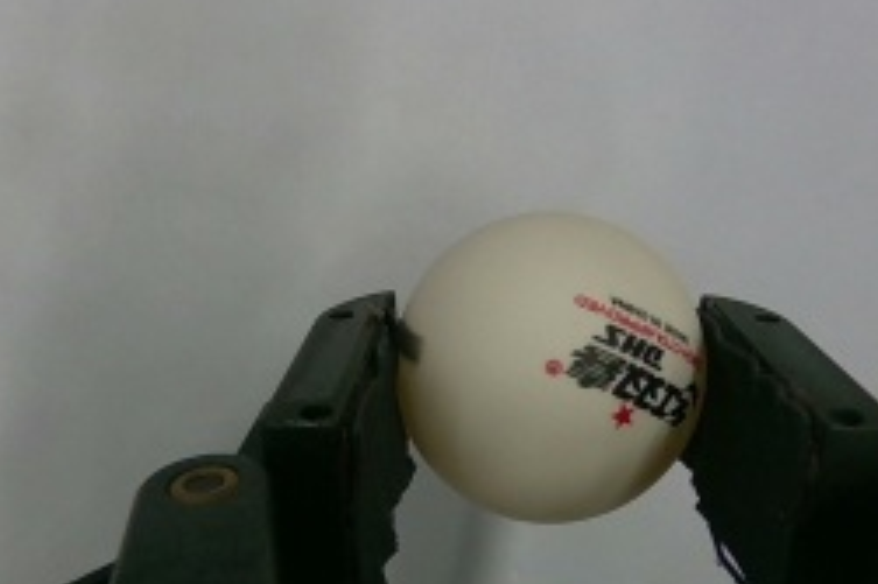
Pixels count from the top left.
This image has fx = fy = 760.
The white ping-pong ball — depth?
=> Depth: 8.2cm.
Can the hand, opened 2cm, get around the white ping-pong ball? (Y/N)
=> N
